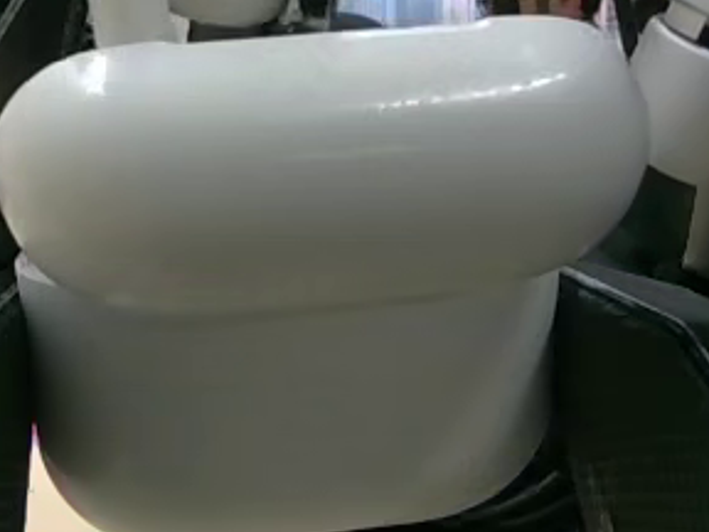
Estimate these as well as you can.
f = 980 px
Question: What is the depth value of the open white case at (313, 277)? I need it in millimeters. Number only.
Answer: 79

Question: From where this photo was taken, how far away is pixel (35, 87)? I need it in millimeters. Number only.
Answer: 75

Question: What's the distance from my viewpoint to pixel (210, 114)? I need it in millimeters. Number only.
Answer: 74

